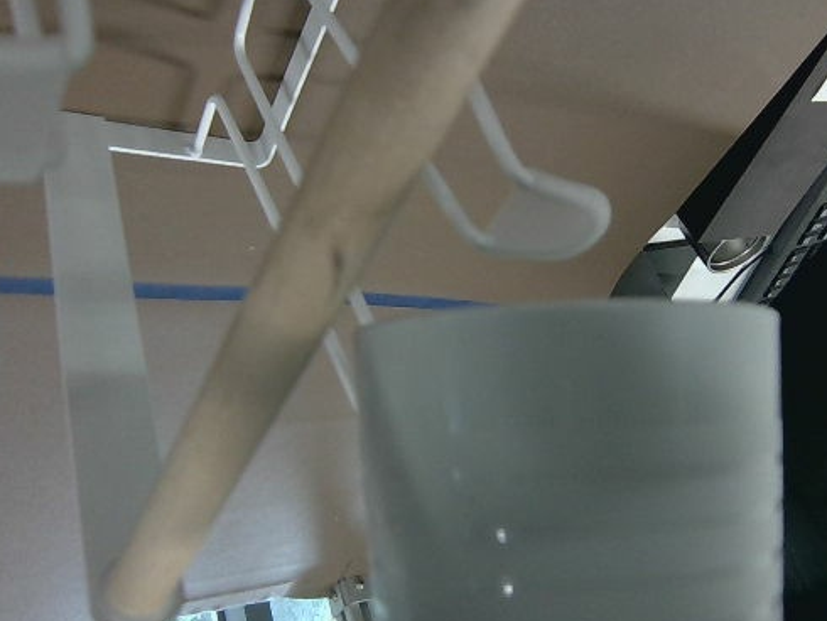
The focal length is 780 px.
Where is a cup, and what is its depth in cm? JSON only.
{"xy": [572, 459], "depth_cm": 8.5}
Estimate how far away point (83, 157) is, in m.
0.254
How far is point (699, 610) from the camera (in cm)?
8.9
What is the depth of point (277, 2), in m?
0.265
